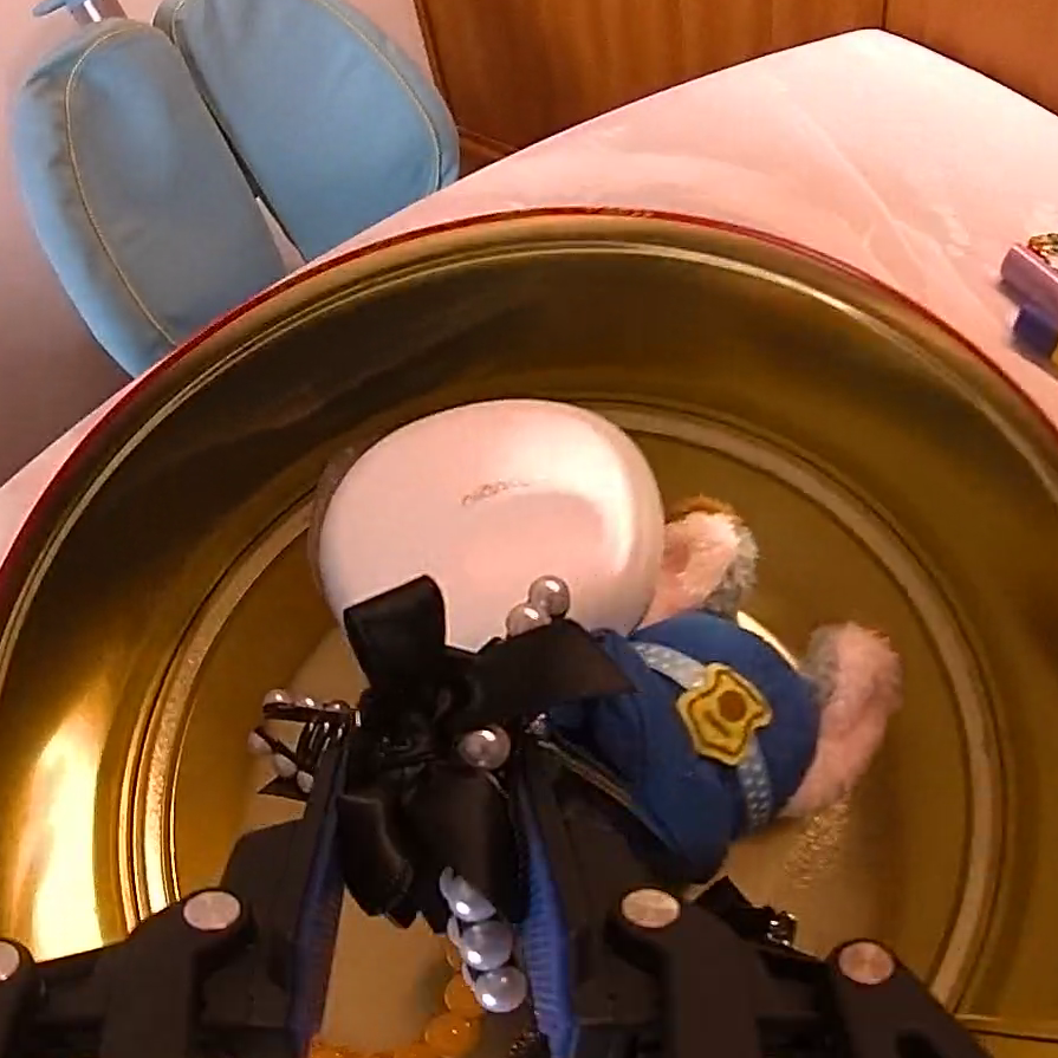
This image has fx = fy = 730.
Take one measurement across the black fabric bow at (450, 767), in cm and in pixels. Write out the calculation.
Physical span ≈ 4.7 cm
Edge pixels: (400, 924), (490, 643)
Apparent span = √((490 - 400)² + (924 - 643)²) = 295 px
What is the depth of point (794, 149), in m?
0.31
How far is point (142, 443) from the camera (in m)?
0.18
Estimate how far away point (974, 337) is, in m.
0.23
